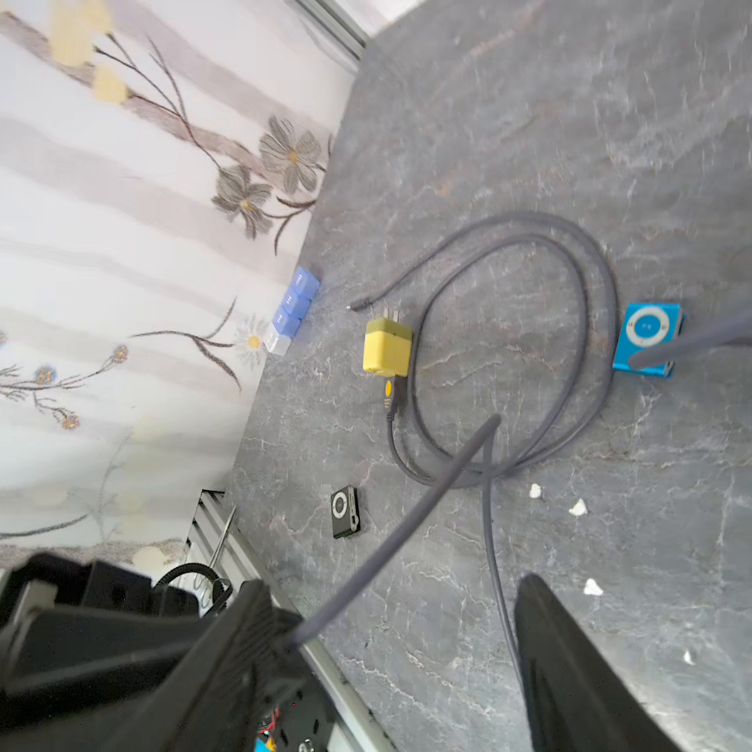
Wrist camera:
width of the yellow charger in scene: 4 cm.
lens-to-yellow charger distance: 39 cm.
